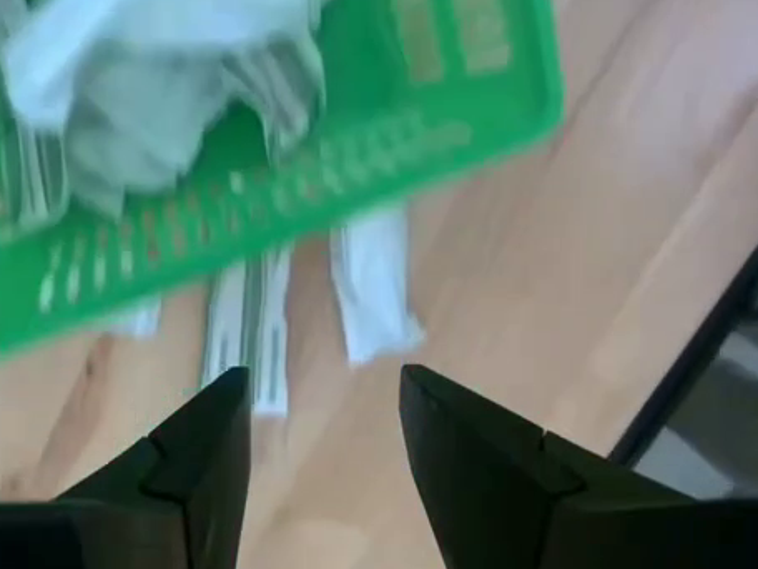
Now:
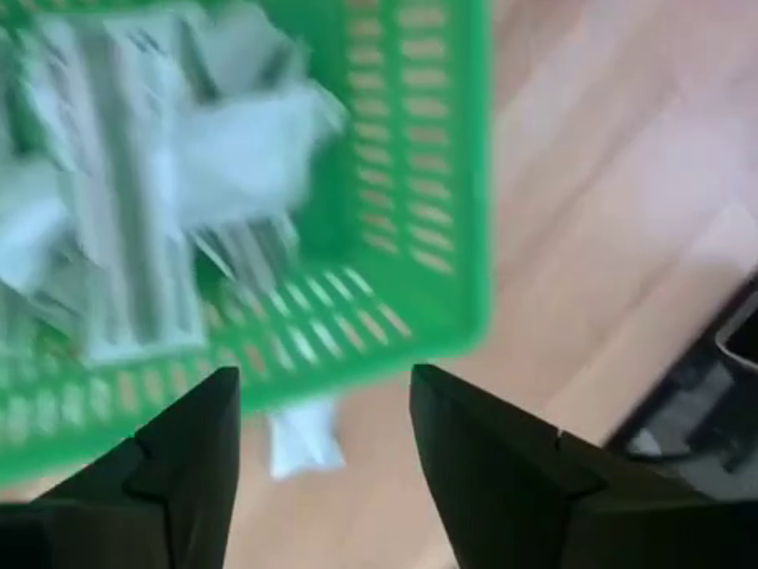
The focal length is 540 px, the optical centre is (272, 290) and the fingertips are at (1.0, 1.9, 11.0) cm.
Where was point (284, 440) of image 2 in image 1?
[355, 320]
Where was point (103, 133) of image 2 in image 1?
out of view
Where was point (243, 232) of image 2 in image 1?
[265, 56]
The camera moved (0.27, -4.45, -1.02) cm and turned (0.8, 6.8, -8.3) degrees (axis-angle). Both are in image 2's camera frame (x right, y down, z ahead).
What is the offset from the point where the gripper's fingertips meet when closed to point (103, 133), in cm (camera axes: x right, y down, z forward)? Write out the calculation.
Match in image 1: out of view, so can't triangulate
Depth by eye ≈ 12.1 cm
Right of the camera = (x - centre x) × depth / focal length = (103 - 272) × 12.1 / 540 = -3.8 cm
Down from the camera = (y - centre y) × depth / focal length = (133 - 290) × 12.1 / 540 = -3.5 cm
Offset = (right, down, depth) - fingertips = (-3.8, -3.5, 12.1) - (1.0, 1.9, 11.0) = (-4.8, -5.4, 1.1) cm
Would closing now pinch that exact spot? no
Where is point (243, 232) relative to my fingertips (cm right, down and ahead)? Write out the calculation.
Match in image 1: (265, 56)
Lens distortion: small
Without the rotation = (265, 56) rotated by (-0.8, -6.8, 8.3) degrees = (234, 61)
Shift in y = 61 - 232 = -171 px
Pixels from centre = 61 - 290 = -229 px
Depth = (focal length × move down - pixels from centre × move ahead) / shift = (540 × (-4.45) - (-229) × (-1.02)) / (-171) = (-2403 - 233.58) / (-171) = -2636.58 / (-171) = 15.4 cm
Right of the camera = (x - centre x) × depth / focal length = (243 - 272) × 15.4 / 540 = -0.8 cm
Down from the camera = (y - centre y) × depth / focal length = (232 - 290) × 15.4 / 540 = -1.7 cm
Offset = (right, down, depth) - fingertips = (-0.8, -1.7, 15.4) - (1.0, 1.9, 11.0) = (-1.8, -3.6, 4.4) cm
Would closing now pinch that exact spot? no
